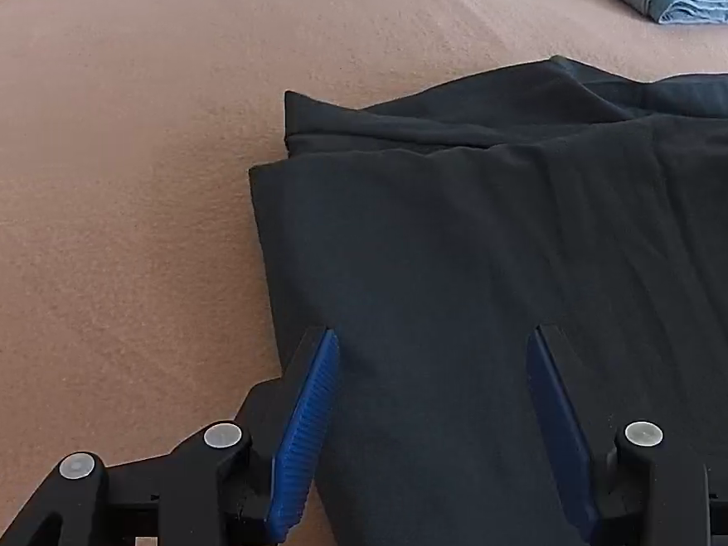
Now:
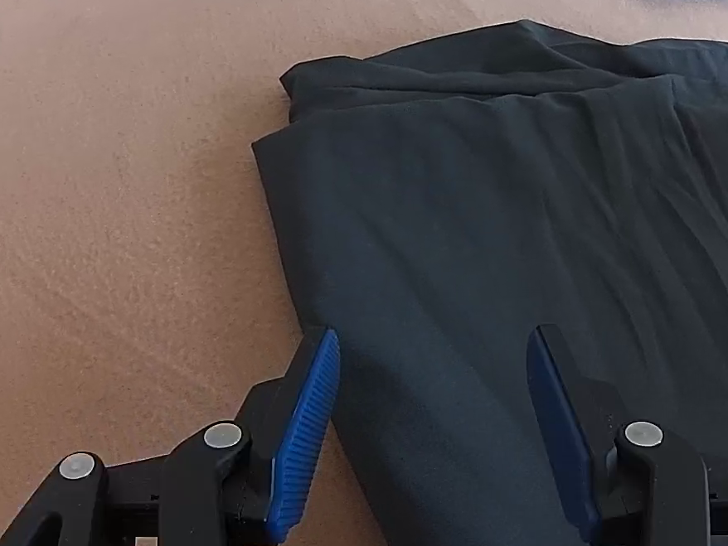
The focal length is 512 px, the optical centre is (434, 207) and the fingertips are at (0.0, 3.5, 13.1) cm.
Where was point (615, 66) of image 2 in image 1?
[645, 105]
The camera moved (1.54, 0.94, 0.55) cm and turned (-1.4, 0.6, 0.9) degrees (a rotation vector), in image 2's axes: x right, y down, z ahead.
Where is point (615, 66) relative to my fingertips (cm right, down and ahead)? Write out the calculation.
In image 1: (645, 105)
Lens distortion: too large to triangulate
Depth by eye ≈ 25.1 cm
Right of the camera ≈ 9.6 cm
Down from the camera ≈ -7.5 cm
Offset = (right, down, depth) − fingertips = (9.6, -7.5, 25.1) − (0.0, 3.5, 13.1) = (9.6, -11.0, 12.0) cm
Between the fingers? no
